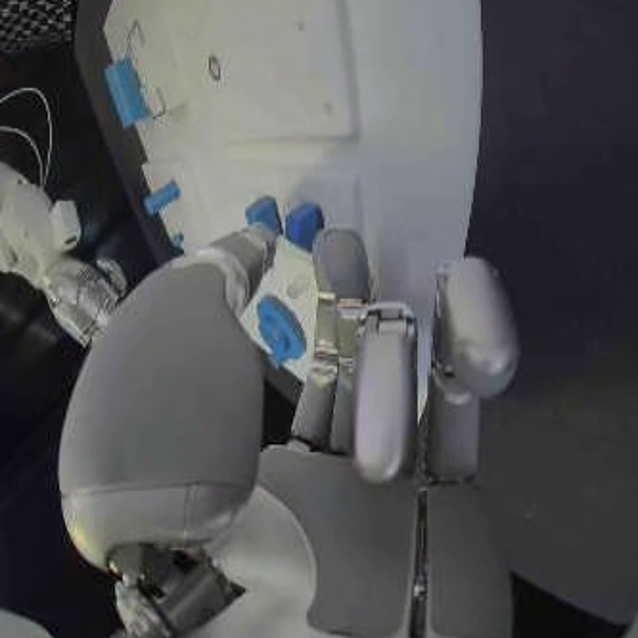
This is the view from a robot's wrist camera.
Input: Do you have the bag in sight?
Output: no
Input: Let me know the depth of the surface at [376, 89]. Measure in millimetres. Number only.
Output: 89
Input: Tell me the distance from the viewpoint to the task board at [372, 50]. Measure in millimetres. Number only.
Output: 80
